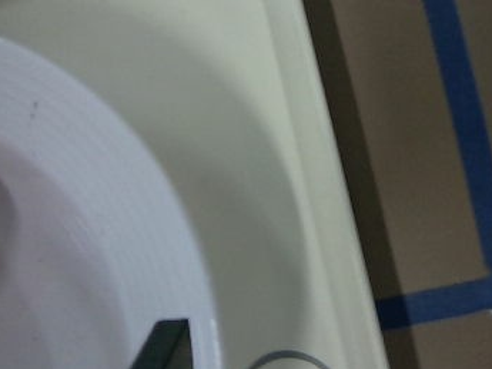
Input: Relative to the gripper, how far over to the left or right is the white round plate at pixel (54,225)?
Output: 4.3 inches to the left, approximately.
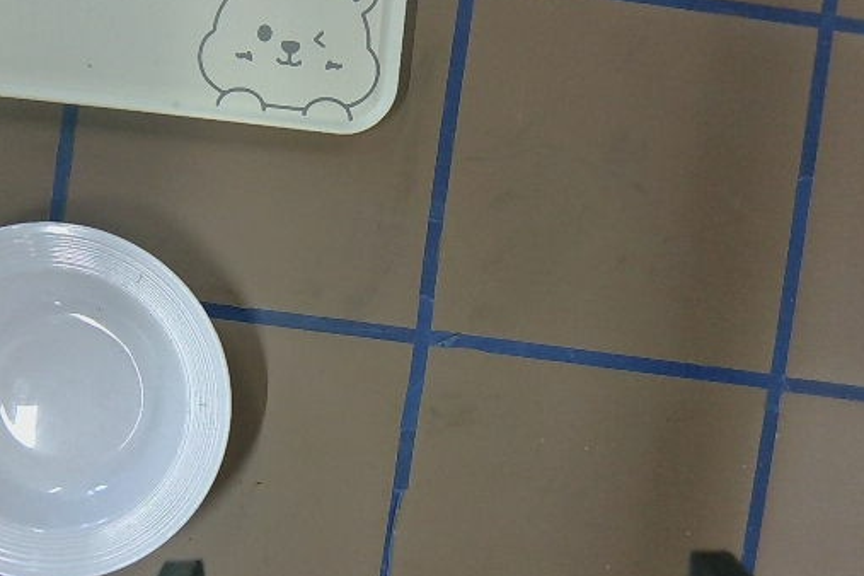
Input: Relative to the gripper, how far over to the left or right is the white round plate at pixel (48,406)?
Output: 9.0 inches to the left, approximately.
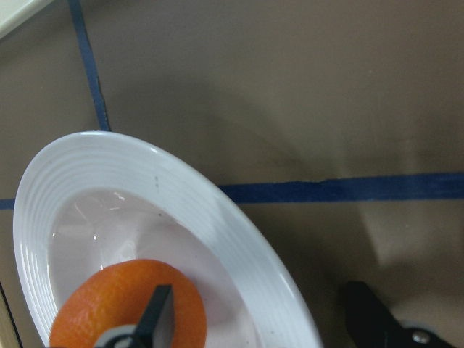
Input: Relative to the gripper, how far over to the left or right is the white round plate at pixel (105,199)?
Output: 3.2 inches to the left, approximately.
